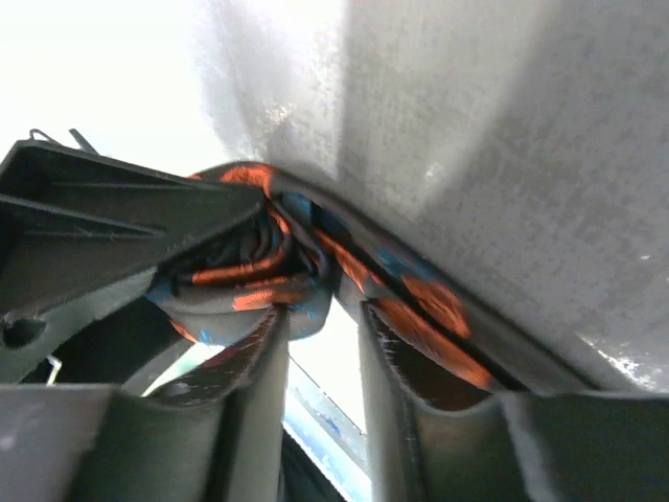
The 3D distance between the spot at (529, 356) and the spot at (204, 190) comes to 11.3 centimeters.
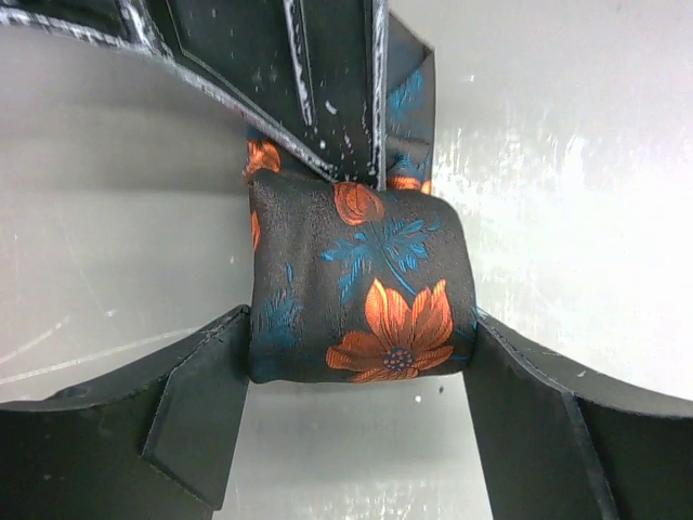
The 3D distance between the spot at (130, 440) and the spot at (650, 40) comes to 24.2 centimeters.
